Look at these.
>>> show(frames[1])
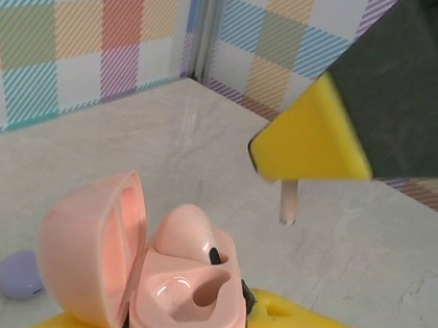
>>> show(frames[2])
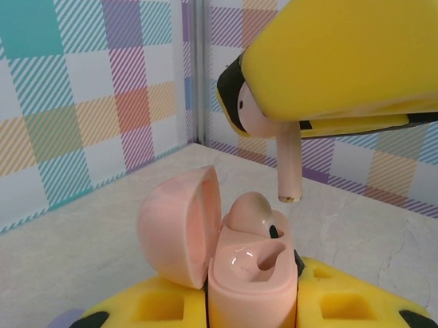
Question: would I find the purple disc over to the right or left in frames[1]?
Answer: Left

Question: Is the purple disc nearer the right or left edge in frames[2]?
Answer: Left

